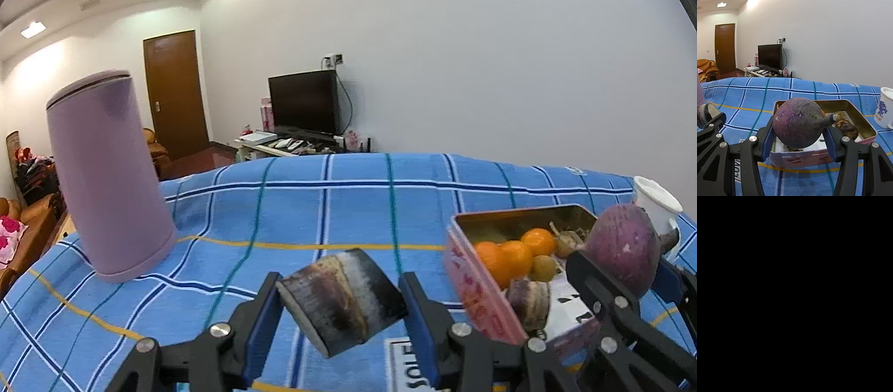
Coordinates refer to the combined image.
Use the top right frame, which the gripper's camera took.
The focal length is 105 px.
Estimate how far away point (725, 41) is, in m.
3.099
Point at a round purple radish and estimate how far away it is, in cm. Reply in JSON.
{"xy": [797, 122], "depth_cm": 8.2}
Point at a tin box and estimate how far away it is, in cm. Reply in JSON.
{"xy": [865, 127], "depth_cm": 18.7}
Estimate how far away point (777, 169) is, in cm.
13.5
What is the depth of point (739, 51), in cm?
336.2
